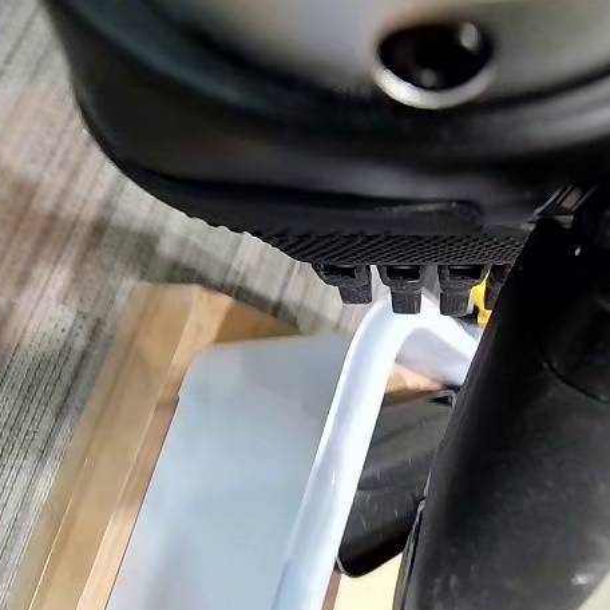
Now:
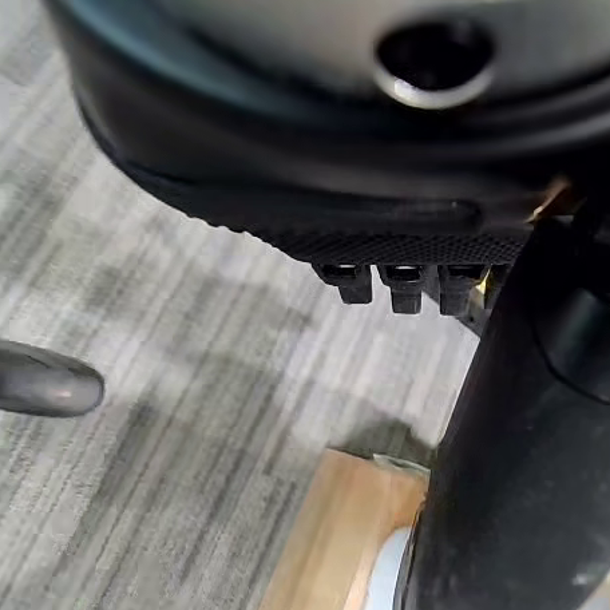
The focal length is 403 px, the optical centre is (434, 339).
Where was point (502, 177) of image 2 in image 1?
on the gripper
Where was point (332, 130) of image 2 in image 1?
on the gripper
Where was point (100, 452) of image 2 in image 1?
out of view
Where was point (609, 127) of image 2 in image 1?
on the gripper
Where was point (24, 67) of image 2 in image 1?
out of view
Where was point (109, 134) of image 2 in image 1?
on the gripper
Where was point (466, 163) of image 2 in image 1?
on the gripper
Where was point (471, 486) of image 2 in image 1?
on the gripper
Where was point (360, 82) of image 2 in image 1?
on the gripper
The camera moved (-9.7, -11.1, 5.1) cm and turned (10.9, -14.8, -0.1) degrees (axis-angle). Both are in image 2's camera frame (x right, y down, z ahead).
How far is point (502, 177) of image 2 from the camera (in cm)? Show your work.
In image 1: it moves with the camera, so can't triangulate
Estimated depth ≈ 5.6 cm
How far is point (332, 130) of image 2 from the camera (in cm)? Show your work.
In image 1: it moves with the camera, so can't triangulate
Estimated depth ≈ 5.2 cm
